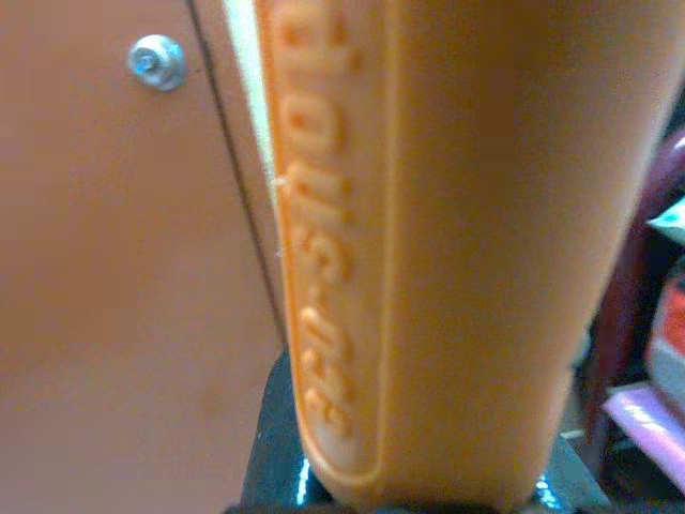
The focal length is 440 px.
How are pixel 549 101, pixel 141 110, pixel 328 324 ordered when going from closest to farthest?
pixel 549 101, pixel 328 324, pixel 141 110

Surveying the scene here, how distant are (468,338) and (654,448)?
714 millimetres

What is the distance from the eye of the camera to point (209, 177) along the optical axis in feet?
1.817

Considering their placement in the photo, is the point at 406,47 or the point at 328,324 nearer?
the point at 406,47

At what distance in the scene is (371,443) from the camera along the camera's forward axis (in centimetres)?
6.3

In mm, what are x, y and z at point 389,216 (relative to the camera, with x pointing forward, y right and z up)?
(50, 5, 4)

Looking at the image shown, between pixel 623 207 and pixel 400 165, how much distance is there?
0.087 feet

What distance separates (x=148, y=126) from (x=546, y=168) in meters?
0.551

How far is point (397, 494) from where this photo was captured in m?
0.065

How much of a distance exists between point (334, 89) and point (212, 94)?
51.9cm

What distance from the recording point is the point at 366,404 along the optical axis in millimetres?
61

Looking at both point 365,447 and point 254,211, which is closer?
point 365,447

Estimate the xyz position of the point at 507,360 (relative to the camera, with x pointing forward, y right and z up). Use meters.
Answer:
(0.055, 0.020, -0.013)

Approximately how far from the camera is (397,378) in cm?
5.8

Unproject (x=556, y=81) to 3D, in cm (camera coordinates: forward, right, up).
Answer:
(4.0, 2.0, 1.6)

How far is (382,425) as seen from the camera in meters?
0.061

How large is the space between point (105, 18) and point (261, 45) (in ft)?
1.707

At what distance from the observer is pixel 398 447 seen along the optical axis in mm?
62

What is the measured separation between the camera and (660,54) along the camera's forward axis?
0.135 ft

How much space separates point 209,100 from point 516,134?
0.532 metres

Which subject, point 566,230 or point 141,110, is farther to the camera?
point 141,110

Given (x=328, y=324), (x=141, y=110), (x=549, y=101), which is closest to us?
(x=549, y=101)

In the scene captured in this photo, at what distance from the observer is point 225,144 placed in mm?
539
